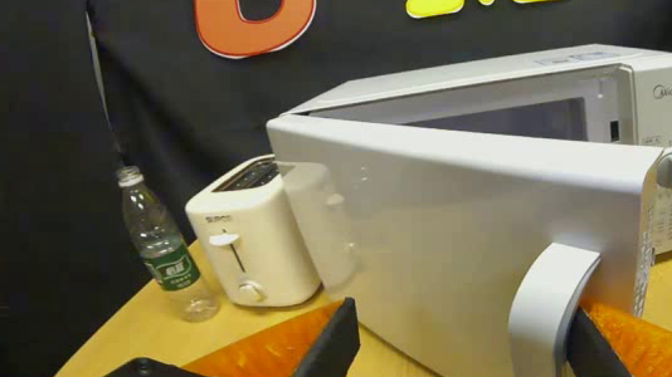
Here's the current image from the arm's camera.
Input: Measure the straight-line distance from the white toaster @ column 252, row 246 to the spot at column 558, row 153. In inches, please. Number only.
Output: 14.1
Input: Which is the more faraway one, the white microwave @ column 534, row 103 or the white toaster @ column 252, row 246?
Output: white toaster
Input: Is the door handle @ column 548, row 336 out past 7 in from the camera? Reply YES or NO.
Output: NO.
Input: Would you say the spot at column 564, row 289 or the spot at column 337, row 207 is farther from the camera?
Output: spot at column 337, row 207
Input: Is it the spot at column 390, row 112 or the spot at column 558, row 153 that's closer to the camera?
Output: spot at column 558, row 153
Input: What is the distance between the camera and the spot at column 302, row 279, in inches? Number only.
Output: 17.7
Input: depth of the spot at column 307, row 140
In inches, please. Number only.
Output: 10.5
